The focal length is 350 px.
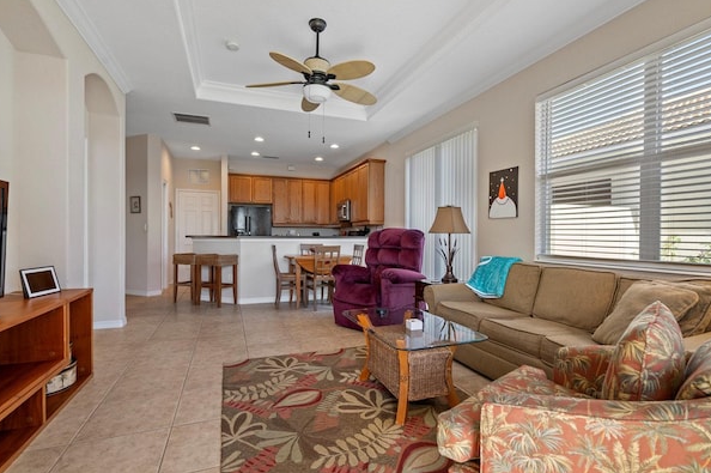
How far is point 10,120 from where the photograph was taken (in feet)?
8.45

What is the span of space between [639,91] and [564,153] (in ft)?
2.23

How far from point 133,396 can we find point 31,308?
86 cm

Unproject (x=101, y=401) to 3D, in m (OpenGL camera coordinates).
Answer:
(-1.66, -1.08, -2.34)

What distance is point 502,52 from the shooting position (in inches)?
122

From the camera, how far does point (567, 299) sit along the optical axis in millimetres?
2533

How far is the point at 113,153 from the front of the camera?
406 cm

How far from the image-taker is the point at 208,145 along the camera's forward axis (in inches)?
260

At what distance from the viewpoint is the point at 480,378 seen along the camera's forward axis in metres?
2.66

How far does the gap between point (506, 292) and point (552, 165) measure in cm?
121

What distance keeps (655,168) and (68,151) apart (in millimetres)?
4297

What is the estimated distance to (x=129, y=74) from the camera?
3693 millimetres

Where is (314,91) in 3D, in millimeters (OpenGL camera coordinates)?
(-354, 1250, -3008)

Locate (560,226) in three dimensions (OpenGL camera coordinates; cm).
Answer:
(181, 8, -302)

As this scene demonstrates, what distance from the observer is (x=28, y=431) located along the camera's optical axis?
1965 mm

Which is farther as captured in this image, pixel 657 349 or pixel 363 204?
pixel 363 204

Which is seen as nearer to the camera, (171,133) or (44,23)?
(44,23)

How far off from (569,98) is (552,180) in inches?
27.3

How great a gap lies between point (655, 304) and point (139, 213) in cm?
680

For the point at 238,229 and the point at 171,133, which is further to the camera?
the point at 238,229

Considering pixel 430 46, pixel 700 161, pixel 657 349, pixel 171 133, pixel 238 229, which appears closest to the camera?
pixel 657 349

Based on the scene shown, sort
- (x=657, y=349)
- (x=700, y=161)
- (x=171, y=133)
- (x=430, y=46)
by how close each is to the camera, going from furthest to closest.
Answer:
(x=171, y=133) → (x=430, y=46) → (x=700, y=161) → (x=657, y=349)

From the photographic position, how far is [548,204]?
3122mm
